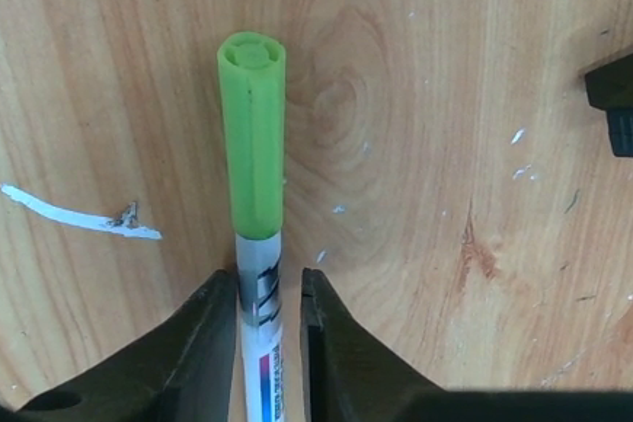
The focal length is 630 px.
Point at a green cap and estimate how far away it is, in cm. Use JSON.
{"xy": [253, 53], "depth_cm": 11.3}
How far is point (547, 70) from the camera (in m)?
0.138
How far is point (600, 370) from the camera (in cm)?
21.1
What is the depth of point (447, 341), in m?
0.183
